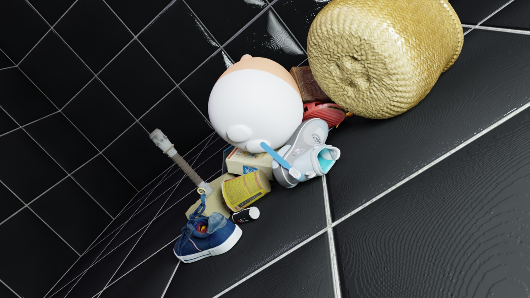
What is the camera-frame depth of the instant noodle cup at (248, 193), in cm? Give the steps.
Opposite edges: (223, 198), (270, 183)
True size parallel to the image plane ~ 13.5 cm
Apparent size = sqrt((270 - 223)**2 + (198 - 183)**2) = 49 px
Focal length ~ 380 px
Depth = focal length * true size / apparent size = 380 * 13.5 / 49 = 104.7 cm
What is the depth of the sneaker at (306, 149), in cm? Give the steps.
Opposite edges: (326, 122), (276, 180)
True size parallel to the image plane ~ 19.1 cm
Apparent size = sqrt((326 - 276)**2 + (180 - 122)**2) = 77 px
Depth = focal length * true size / apparent size = 380 * 19.1 / 77 = 94.3 cm
